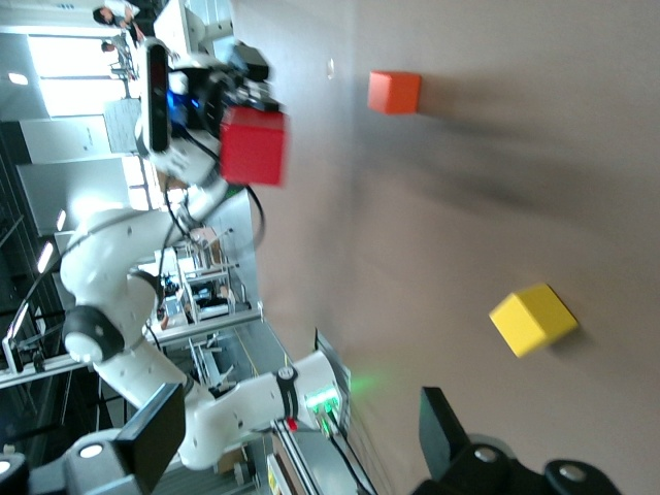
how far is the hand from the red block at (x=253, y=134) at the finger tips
About 0.249 m
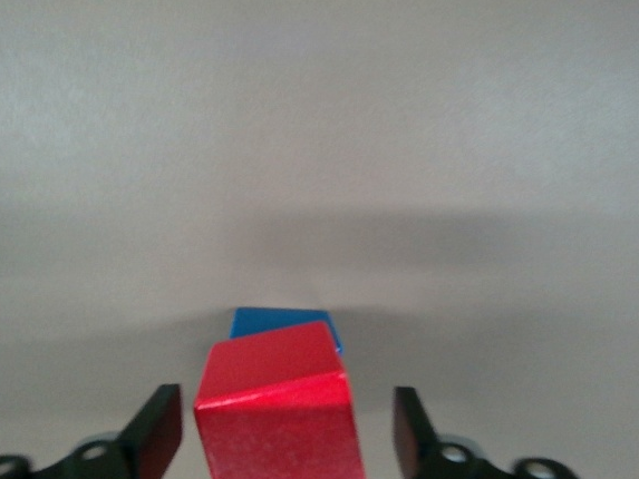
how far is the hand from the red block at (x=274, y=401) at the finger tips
About 0.025 m
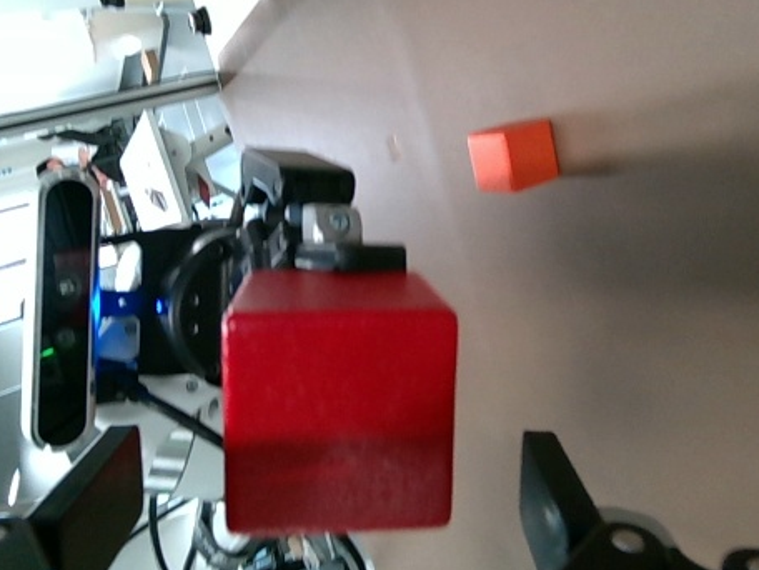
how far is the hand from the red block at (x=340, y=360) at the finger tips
About 0.025 m
